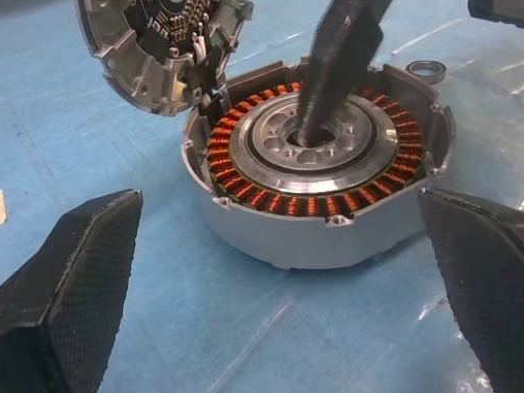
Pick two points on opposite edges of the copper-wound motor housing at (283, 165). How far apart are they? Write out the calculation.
True size ≈ 8.7 cm
Edges: (185, 163), (443, 170)
Size in the image = √((443 - 185)² + (170 - 163)²) = 258 px
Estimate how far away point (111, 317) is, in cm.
8.3
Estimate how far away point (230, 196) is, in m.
0.140
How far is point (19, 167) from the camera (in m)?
0.219
